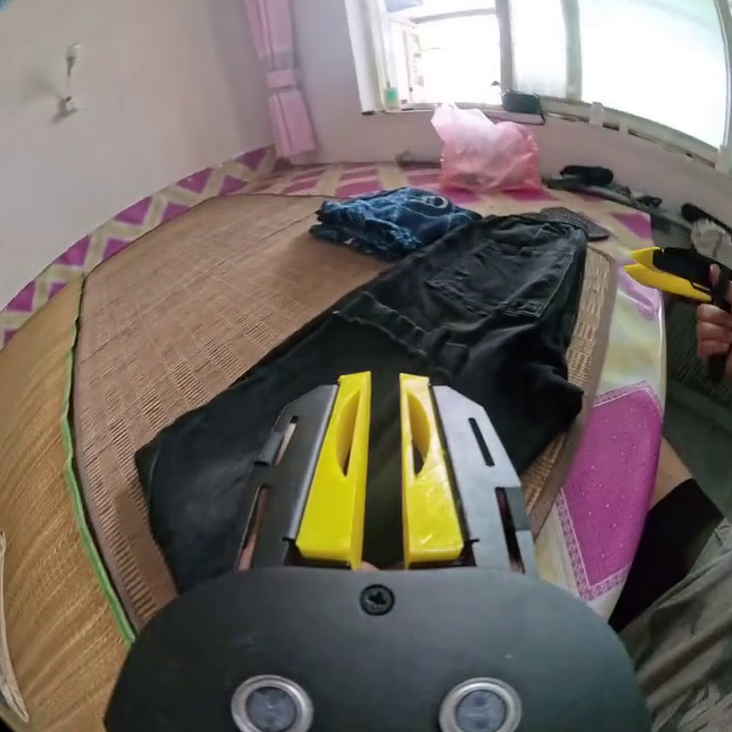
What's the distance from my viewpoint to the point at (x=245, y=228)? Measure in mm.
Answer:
The point at (x=245, y=228) sits about 1068 mm away.
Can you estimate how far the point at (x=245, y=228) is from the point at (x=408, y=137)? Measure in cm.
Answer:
roughly 115.7 cm
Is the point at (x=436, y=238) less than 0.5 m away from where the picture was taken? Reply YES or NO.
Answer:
NO.
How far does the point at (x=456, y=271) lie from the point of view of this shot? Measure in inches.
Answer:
The depth is 20.8 in.
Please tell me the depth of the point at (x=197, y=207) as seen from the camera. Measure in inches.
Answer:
I'd estimate 68.6 in.
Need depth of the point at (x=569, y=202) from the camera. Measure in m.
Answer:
Maybe 0.873 m.
